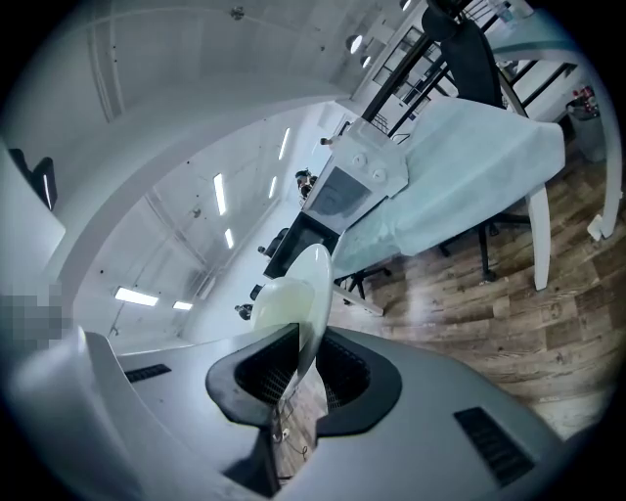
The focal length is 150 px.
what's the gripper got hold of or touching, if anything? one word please dish
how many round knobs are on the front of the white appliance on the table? two knobs
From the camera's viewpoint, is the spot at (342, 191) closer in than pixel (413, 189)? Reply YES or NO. NO.
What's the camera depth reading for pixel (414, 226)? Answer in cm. Around 33.5 cm.
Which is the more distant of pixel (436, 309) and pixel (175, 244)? Pixel (175, 244).
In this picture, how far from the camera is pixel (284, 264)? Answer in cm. Around 62.7 cm.
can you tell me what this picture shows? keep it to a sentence a tilted fisheye view of a gripper with a pale, thin-rimmed dish between its fingers, in a bright room with a cloth-covered table, a dark chair and a wood-look floor.
